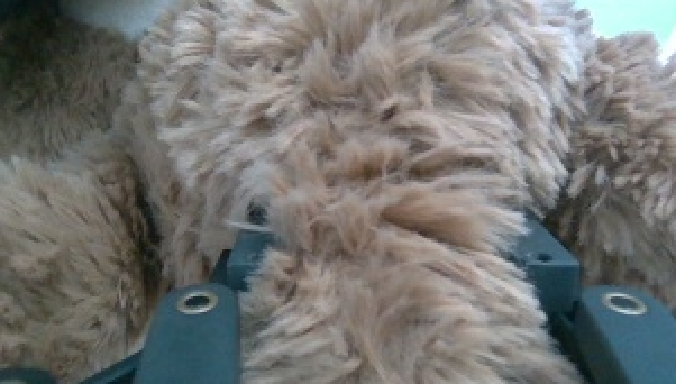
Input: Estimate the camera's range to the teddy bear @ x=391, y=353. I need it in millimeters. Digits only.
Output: 66
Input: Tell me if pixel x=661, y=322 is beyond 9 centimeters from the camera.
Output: no
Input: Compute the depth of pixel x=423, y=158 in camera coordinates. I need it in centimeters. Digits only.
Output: 7.6
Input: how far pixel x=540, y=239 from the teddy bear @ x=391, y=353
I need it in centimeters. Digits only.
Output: 3.1
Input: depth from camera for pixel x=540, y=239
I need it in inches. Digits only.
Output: 3.1
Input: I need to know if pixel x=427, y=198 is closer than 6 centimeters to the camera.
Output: no
